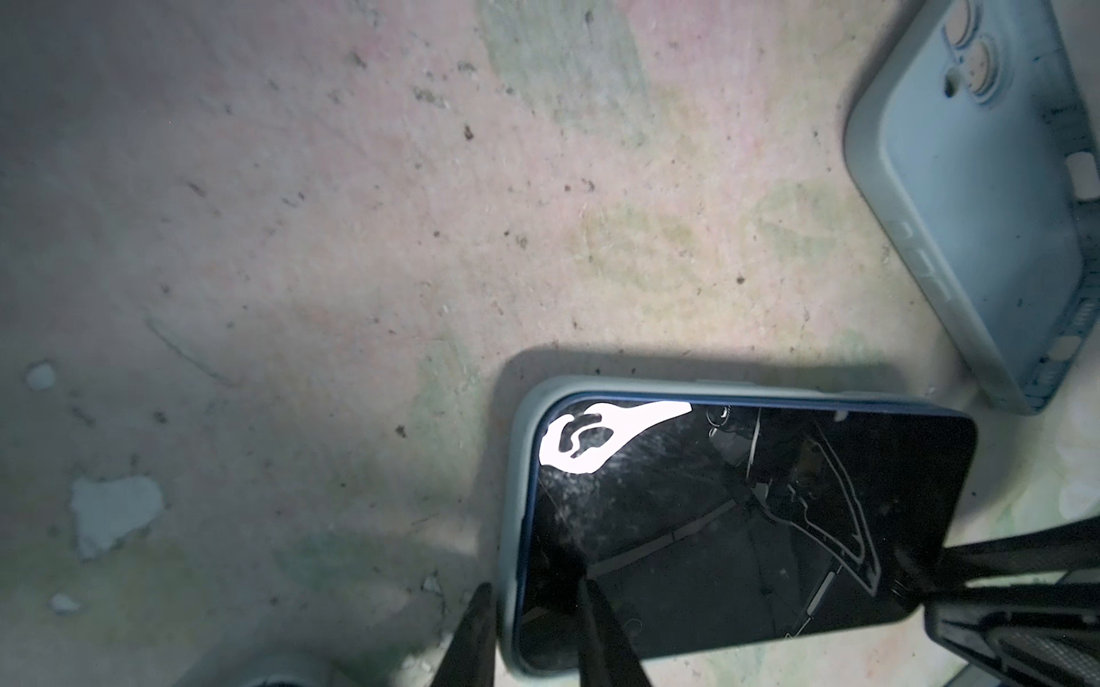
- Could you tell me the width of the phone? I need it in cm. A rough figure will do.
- 7 centimetres
